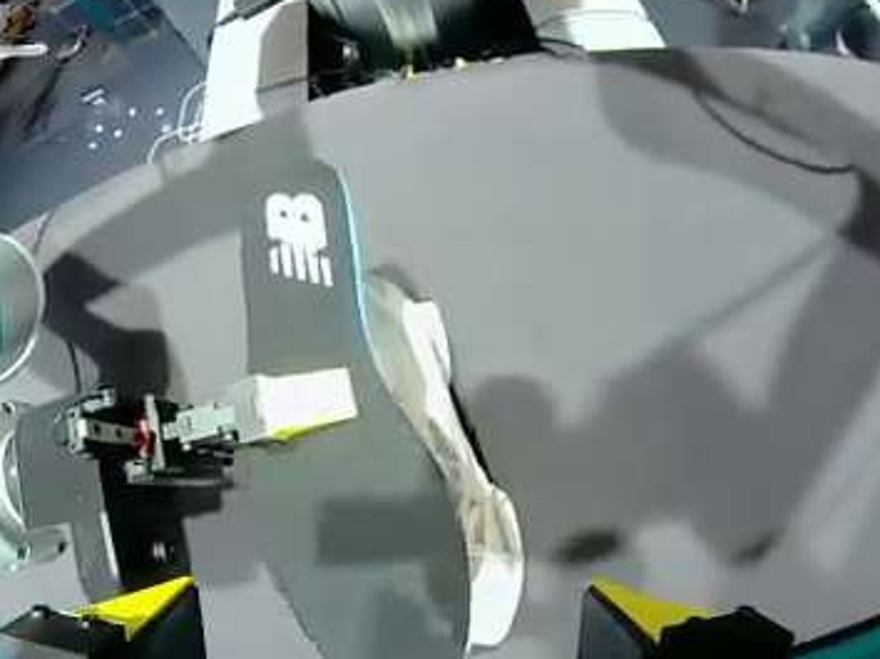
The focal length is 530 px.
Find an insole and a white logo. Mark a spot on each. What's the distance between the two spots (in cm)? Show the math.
Insole: at (359, 528), depth ≈ 21.9 cm
White logo: at (297, 230), depth ≈ 24.5 cm
Difference in the image plane ≈ 14.2 cm
Depth difference = 24.5 - 21.9 = 2.6 cm
Distance = sqrt(difference in the image plane^2 + depth difference^2) = sqrt(14.2^2 + 2.6^2) = 14.4 cm
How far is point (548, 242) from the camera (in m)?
0.434
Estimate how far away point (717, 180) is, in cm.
40.6
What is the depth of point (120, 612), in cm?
8.1
